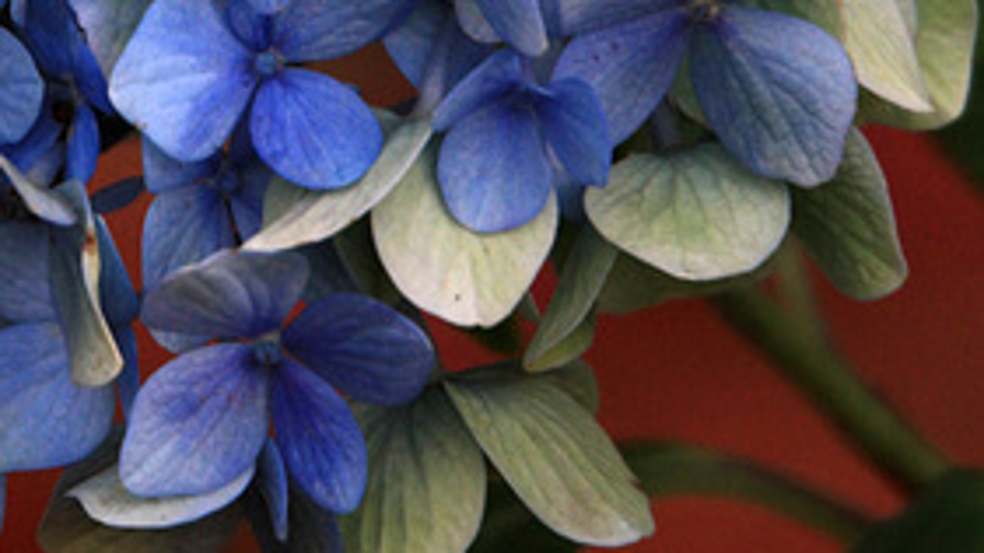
From the viewpoint of this photo, the single blue floret located at (726,26) is 34.9 centimetres away.
